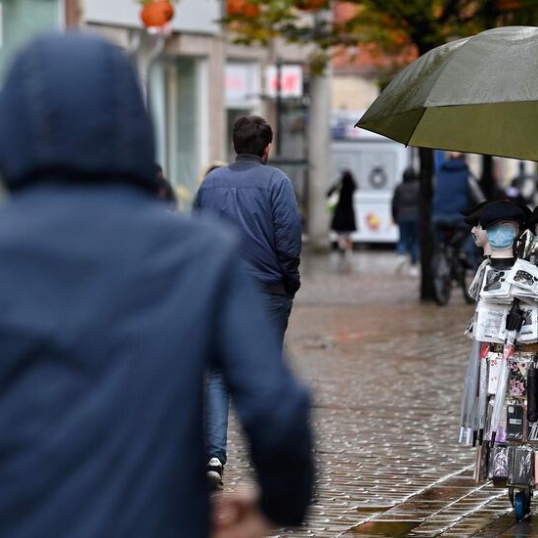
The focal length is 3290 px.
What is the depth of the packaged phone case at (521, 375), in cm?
1412.5
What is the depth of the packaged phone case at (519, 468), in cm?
1407.8
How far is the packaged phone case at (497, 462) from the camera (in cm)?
1424.2
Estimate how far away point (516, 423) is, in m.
14.16
